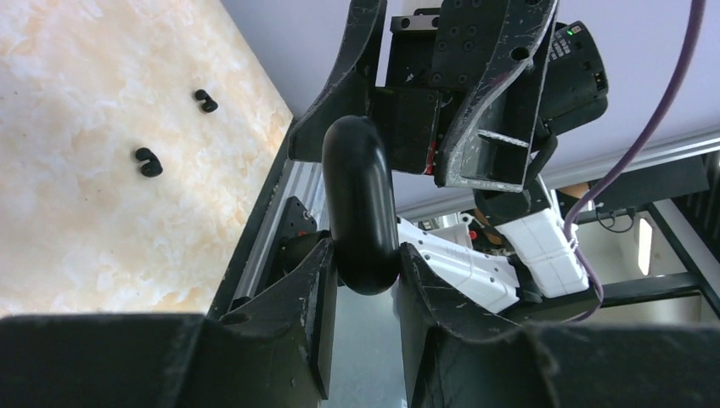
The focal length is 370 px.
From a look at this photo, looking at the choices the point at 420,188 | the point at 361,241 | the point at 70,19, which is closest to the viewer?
the point at 361,241

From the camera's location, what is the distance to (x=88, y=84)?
0.296 metres

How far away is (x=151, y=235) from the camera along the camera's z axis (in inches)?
12.44

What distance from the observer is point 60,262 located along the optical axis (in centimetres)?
24.7

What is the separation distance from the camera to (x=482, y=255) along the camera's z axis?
0.494 metres

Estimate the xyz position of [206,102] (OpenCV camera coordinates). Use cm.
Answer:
(-18.1, -11.6, 41.6)

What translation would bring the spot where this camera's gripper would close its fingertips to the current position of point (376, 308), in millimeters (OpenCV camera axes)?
(21, 184, 571)

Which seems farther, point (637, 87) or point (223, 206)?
point (637, 87)

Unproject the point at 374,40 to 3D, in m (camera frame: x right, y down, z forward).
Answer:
(0.005, -0.094, 0.209)

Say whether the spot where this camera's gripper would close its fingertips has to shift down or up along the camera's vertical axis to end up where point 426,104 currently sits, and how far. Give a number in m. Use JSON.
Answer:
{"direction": "up", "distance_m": 0.076}

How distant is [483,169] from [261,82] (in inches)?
17.94

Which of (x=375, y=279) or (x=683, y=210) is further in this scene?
(x=683, y=210)

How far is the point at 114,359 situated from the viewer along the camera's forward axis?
3.2cm

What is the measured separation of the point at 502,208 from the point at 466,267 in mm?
154

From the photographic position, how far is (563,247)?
39.2cm

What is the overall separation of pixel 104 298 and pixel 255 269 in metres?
0.175

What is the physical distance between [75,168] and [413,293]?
29.2 cm

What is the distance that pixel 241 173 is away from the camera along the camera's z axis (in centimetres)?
45.0

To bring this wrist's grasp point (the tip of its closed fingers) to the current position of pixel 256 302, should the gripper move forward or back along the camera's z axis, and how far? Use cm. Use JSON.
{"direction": "back", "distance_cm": 6.3}

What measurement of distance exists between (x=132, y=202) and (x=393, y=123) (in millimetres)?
235

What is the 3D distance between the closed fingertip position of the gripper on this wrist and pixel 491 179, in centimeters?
7.5

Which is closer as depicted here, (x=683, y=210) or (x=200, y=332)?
(x=200, y=332)

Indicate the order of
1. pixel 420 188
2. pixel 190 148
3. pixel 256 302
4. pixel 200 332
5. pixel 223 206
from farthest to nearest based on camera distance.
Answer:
pixel 420 188
pixel 223 206
pixel 190 148
pixel 256 302
pixel 200 332

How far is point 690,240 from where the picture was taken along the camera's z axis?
379.9 cm

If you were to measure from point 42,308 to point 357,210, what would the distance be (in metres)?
0.239

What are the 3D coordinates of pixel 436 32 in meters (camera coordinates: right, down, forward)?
(0.041, -0.100, 0.213)

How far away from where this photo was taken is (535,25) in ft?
0.553
